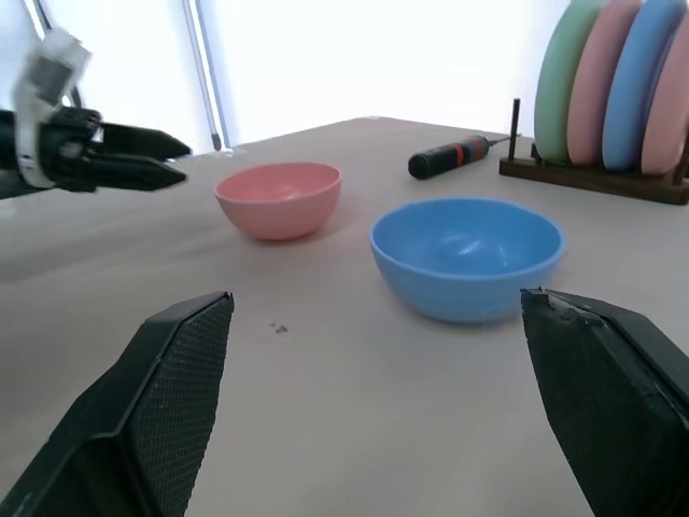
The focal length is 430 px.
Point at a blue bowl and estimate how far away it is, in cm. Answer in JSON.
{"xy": [467, 255], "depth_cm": 34.1}
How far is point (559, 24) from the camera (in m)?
0.450
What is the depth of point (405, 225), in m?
0.331
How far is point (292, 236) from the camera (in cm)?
41.2
